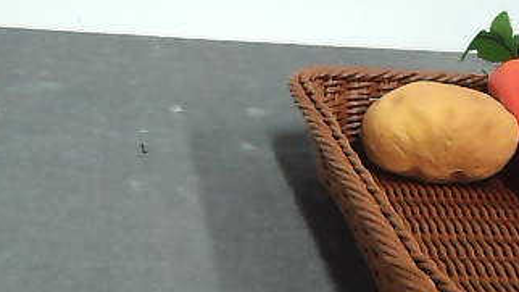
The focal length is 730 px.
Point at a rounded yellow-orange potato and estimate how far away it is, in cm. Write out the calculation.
Pixel: (435, 133)
Endpoints: (363, 118), (515, 148)
Apparent size = √((515 − 363)² + (148 − 118)²) = 155 px
Physical size ≈ 9.2 cm
Distance = focal length × physical size ÷ apparent size = 730 × 9.2 ÷ 155 = 43.3 cm
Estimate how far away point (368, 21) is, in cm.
76.6
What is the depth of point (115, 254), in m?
0.39
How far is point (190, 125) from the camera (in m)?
0.56
